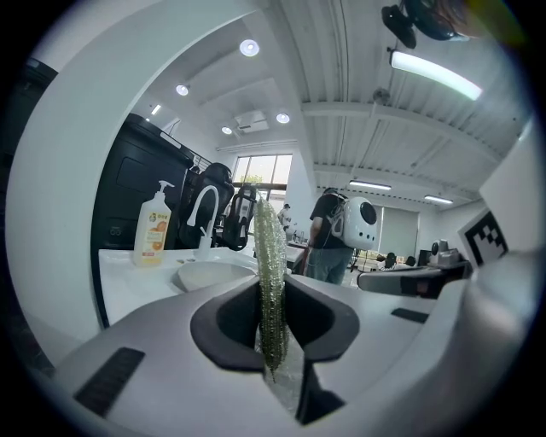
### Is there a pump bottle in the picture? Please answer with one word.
Yes

### The surface at [203, 141] is how far from the point at [271, 282] (metres)? Roughly is fine. Answer in a sentence.
The actual distance between the point at [271, 282] and the surface at [203, 141] is close to 6.4 meters.

### Give me the direct distance from the surface at [267, 306] to the sink at [209, 275]. Give it in metres. Roughly is fine. Answer in a sentence.
A straight line from the surface at [267, 306] to the sink at [209, 275] would be 0.6 meters long.

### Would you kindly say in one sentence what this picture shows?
It is a wide-angle view of a gripper holding a long green object in a bright room, with a washbasin on the left and a person in the background.

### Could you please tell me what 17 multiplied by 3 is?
It is 51.

### So is the point at [271, 282] further from the camera than 0.04 meters, would you say?
yes

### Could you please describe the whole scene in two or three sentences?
A gripper with dark jaws holds a long, bumpy green object upright in the foreground of a bright indoor room. To the left there is a white counter with a basin, a curved faucet and a pump bottle with an orange label. Farther back, a person wearing a white backpack-like object stands under a white ceiling with bright lights.

